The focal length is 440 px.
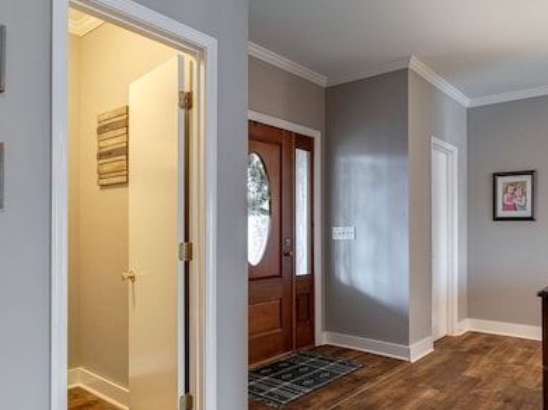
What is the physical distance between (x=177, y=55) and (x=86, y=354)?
2.19m

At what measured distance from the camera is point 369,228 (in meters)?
4.05

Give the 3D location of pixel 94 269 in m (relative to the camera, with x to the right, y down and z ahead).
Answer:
(-1.24, 0.45, 3.12)

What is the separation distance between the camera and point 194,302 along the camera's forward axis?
2116 mm

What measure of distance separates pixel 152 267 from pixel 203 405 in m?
0.75

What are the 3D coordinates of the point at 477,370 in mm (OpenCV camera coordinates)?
(1670, 1358, 3462)

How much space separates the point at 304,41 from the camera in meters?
3.53

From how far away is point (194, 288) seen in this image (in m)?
2.12

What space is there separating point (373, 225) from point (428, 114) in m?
1.22

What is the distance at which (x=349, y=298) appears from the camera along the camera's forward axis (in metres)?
4.19

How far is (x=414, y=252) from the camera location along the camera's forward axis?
3.84m

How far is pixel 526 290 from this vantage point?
4.43m

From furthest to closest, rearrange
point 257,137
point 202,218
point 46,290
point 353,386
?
point 257,137 > point 353,386 > point 202,218 > point 46,290

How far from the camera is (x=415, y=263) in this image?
3.86 m

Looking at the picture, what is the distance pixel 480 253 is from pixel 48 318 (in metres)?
4.48

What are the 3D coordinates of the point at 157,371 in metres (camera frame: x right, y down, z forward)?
(-0.60, 0.87, 2.30)

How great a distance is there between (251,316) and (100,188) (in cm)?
158

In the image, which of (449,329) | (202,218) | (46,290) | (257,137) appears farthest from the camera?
(449,329)

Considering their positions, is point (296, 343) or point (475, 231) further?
point (475, 231)

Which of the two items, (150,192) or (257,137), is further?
(257,137)

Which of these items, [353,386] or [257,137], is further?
[257,137]

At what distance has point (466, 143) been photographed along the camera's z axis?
16.1ft

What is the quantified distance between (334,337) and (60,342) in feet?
10.4
